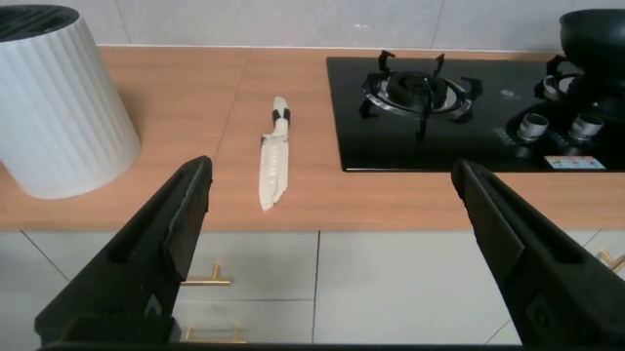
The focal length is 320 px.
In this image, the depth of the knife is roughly 450 millimetres.
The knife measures 40 millimetres across.
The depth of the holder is 345 millimetres.
